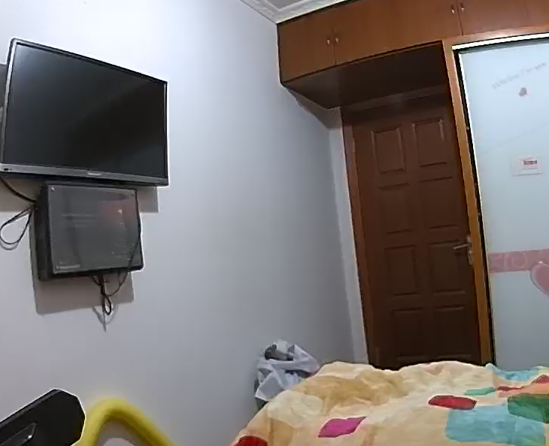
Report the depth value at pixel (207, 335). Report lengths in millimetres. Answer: I'd estimate 1917 mm.
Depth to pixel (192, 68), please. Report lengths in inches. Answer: The camera is 83.1 in from pixel (192, 68).
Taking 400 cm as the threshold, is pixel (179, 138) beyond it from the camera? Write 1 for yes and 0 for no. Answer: 0
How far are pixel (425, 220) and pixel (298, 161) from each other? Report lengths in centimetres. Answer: Estimated: 89.7 cm.
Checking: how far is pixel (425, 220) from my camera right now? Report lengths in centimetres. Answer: Looks like 289.6 cm.
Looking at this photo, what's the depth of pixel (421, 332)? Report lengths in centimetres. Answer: Close to 285.2 cm.
